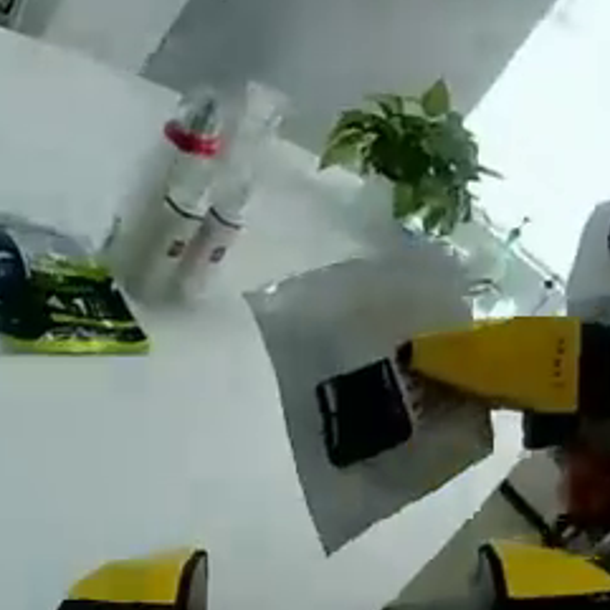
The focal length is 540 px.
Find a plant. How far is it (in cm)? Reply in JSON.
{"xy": [408, 137], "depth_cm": 111.4}
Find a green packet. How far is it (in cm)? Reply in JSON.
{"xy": [54, 302], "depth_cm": 32.7}
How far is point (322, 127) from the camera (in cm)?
294.3
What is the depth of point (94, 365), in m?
0.311
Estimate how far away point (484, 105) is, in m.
2.573
